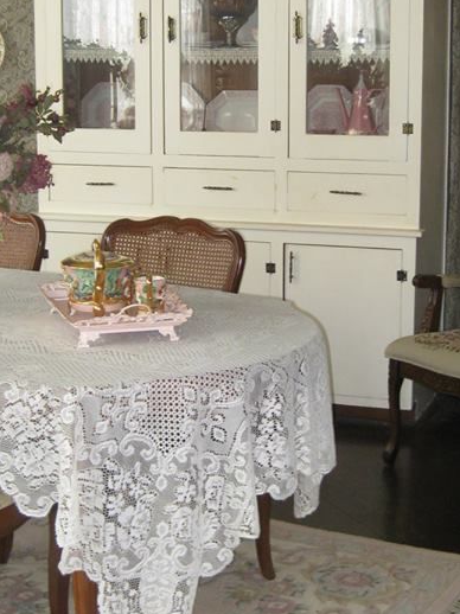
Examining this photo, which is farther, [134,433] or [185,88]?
[185,88]

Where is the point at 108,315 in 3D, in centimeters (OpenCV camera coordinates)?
(-27, 2, 260)

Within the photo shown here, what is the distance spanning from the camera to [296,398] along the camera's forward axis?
2.59 m

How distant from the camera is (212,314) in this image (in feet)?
9.36

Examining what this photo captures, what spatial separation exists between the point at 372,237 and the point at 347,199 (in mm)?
181

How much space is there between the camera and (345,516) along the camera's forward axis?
3551mm

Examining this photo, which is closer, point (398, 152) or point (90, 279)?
point (90, 279)

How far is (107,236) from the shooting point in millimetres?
3424

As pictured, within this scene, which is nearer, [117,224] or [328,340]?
[117,224]

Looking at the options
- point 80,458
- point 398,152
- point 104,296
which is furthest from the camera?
point 398,152

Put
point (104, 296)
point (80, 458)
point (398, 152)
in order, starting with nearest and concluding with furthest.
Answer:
point (80, 458), point (104, 296), point (398, 152)

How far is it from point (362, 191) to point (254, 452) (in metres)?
2.00

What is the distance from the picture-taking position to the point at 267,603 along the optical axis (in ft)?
9.72

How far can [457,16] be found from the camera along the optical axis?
181 inches

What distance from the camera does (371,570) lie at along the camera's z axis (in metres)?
3.15

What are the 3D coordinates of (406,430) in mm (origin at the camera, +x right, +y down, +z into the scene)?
(650, 457, 4383)

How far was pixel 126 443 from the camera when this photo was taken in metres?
2.27

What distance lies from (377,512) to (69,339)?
4.54 ft

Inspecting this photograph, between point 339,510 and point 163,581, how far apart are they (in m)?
1.35

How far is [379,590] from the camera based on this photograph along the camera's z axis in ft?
9.96

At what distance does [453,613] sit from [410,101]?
6.50ft

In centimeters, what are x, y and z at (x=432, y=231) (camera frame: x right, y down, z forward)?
(77, -29, 452)

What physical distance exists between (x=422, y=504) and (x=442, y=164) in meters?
1.53
